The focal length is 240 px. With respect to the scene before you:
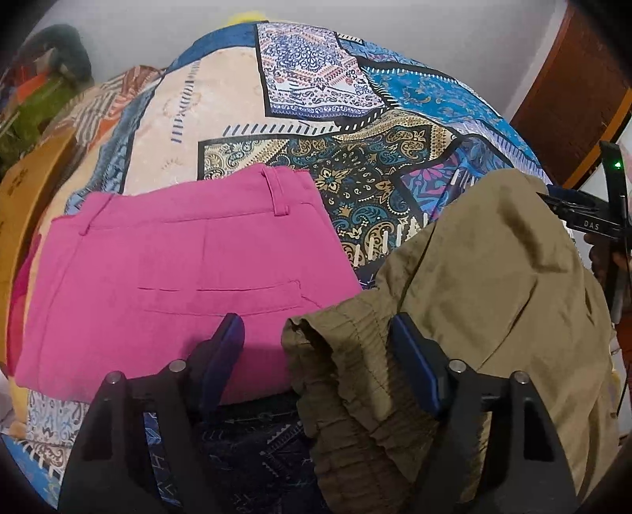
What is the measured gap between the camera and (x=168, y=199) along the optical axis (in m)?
0.153

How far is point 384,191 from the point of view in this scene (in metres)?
0.168

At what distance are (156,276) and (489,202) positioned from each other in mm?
198

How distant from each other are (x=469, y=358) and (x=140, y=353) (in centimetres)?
15.0

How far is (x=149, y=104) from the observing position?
22.5 centimetres

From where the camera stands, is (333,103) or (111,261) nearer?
(111,261)

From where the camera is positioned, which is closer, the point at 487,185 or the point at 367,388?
the point at 367,388

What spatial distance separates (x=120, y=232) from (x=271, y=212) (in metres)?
0.110

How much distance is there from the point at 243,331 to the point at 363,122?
0.269 metres

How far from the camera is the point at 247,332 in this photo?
0.363 ft

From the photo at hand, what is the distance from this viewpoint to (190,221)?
0.466ft

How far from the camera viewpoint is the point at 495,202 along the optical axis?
11.7cm

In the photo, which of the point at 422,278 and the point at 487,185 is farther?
the point at 487,185

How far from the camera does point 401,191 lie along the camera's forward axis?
15.9cm

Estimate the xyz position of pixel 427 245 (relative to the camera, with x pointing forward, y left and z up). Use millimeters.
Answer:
(104, -51, 4)

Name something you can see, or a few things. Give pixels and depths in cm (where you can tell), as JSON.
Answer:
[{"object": "olive pants", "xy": [486, 285], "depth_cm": 9.4}, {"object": "wooden board", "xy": [24, 198]}, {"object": "bed", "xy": [221, 119], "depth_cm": 22.5}]

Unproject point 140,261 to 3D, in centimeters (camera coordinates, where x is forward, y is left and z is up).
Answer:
(11.7, 10.5, -0.4)

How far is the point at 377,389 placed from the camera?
0.074 m
